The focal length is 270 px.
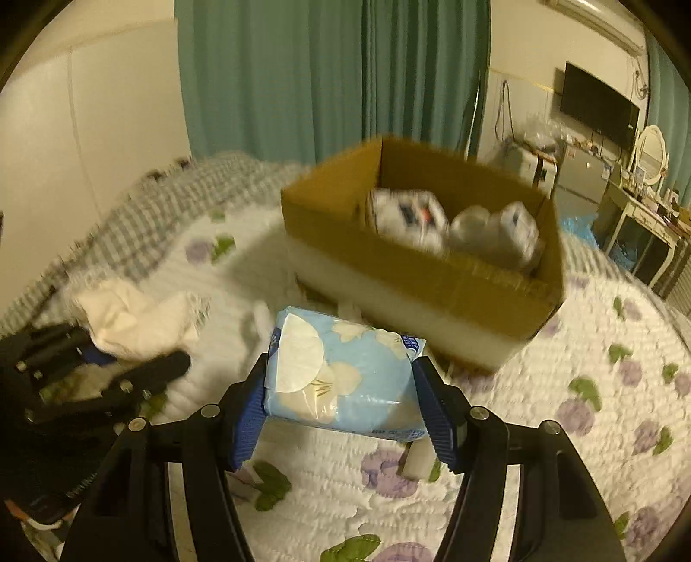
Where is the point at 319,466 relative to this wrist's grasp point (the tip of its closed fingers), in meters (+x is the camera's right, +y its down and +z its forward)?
(-0.019, 0.091, 0.031)

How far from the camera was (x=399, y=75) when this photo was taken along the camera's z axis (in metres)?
1.435

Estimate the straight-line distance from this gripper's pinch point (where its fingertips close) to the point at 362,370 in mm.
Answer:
24

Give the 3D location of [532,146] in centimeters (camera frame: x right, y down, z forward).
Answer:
(112.9, -85.8, 113.3)

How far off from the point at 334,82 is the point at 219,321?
5.228ft

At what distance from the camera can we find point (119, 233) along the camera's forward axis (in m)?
0.265

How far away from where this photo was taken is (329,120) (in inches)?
52.69

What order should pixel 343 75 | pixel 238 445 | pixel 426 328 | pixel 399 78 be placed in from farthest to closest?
1. pixel 399 78
2. pixel 343 75
3. pixel 426 328
4. pixel 238 445

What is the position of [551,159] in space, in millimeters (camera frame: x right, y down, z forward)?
(1216, -763, 1066)

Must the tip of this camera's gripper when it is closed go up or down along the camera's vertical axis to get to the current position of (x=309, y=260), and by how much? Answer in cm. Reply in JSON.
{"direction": "up", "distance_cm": 6.0}

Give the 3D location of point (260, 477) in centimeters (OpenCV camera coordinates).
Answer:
(-6.2, 13.8, 15.2)

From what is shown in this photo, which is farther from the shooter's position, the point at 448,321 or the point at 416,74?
the point at 416,74

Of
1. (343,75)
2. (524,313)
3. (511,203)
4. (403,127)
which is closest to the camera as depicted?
(524,313)

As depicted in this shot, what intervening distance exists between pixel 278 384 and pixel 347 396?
1.08 inches

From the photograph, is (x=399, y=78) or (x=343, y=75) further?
(x=399, y=78)

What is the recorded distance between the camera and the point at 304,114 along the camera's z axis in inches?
44.01

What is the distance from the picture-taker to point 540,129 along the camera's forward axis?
3.675 ft

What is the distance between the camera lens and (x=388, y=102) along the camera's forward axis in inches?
63.46

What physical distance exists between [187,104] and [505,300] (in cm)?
84.4

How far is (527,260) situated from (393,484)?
0.666 ft

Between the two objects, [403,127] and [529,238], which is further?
[403,127]

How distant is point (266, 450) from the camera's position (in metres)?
0.166

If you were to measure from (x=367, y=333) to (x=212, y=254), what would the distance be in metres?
0.253

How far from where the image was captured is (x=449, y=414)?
0.236 ft

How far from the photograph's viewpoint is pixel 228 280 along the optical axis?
10.73 inches

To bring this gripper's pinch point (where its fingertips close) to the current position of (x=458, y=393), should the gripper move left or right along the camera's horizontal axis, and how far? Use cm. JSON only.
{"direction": "right", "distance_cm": 3.9}

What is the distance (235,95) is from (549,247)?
102.6 centimetres
